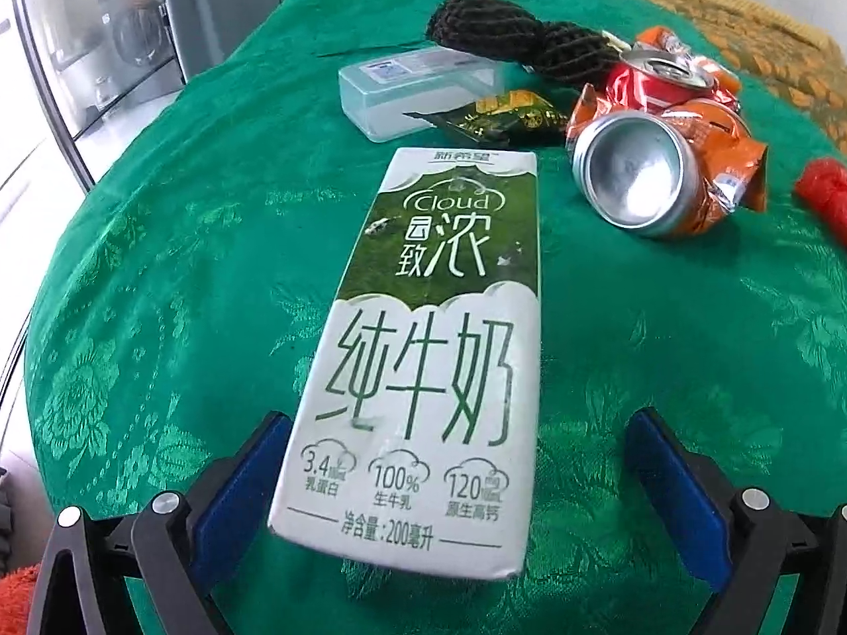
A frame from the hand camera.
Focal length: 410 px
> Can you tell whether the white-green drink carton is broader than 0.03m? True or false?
True
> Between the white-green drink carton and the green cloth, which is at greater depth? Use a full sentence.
Of the pair the white-green drink carton and the green cloth, the one farther out is the green cloth.
